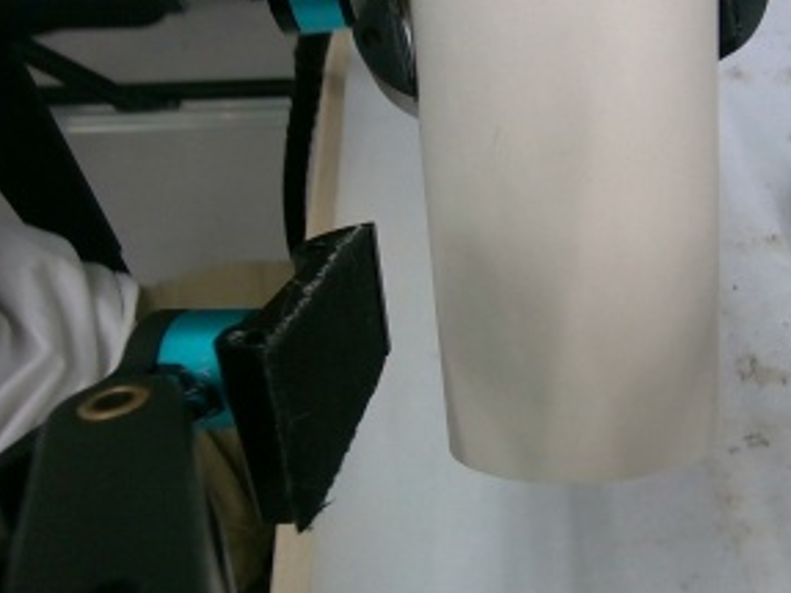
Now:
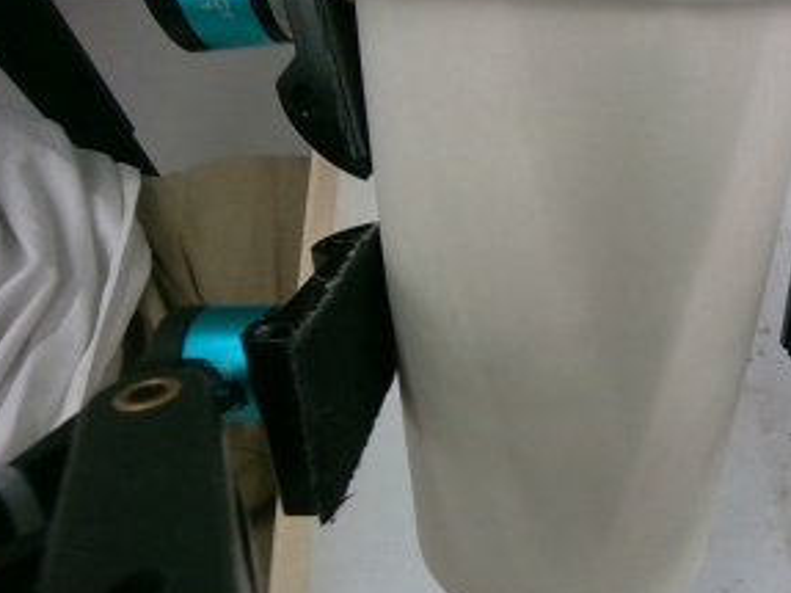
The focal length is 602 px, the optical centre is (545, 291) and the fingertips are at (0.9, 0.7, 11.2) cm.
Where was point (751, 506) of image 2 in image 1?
[701, 511]
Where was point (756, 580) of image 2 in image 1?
[711, 575]
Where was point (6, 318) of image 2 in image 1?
[16, 403]
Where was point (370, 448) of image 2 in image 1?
[352, 456]
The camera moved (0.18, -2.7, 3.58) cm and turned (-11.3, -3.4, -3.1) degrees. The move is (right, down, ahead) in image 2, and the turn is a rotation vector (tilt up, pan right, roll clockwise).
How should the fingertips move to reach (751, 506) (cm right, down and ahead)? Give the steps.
In image 1: (701, 511)
Lens distortion: small
Without the rotation = (701, 511) rotated by (11.3, 3.4, 3.1) degrees = (722, 395)
Disparity in y = 395 - 506 = -111 px
Pixels from centre = 395 - 291 = 104 px
Depth = (focal length * move down - pixels from centre * move ahead) / disparity = (602 * (-2.7) - 104 * 3.58) / (-111) = (-1625.4 - 372.32) / (-111) = -1997.72 / (-111) = 18.0 cm
Right of the camera = (x - centre x) * depth / focal length = (751 - 545) * 18.0 / 602 = 6.2 cm
Down from the camera = (y - centre y) * depth / focal length = (506 - 291) * 18.0 / 602 = 6.4 cm
From the fingertips = (right, down, depth) - fingertips = (6.2, 6.4, 18.0) - (0.9, 0.7, 11.2) = (5.3, 5.7, 6.8) cm
Between the fingers? no
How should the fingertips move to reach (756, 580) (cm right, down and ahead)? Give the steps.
In image 1: (711, 575)
Lens distortion: small
Without the rotation = (711, 575) rotated by (11.3, 3.4, 3.1) degrees = (725, 453)
Disparity in y = 453 - 580 = -127 px
Pixels from centre = 453 - 291 = 162 px
Depth = (focal length * move down - pixels from centre * move ahead) / disparity = (602 * (-2.7) - 162 * 3.58) / (-127) = (-1625.4 - 579.96) / (-127) = -2205.36 / (-127) = 17.4 cm
Right of the camera = (x - centre x) * depth / focal length = (756 - 545) * 17.4 / 602 = 6.1 cm
Down from the camera = (y - centre y) * depth / focal length = (580 - 291) * 17.4 / 602 = 8.4 cm
From the fingertips = (right, down, depth) - fingertips = (6.1, 8.4, 17.4) - (0.9, 0.7, 11.2) = (5.2, 7.7, 6.2) cm
Between the fingers? no
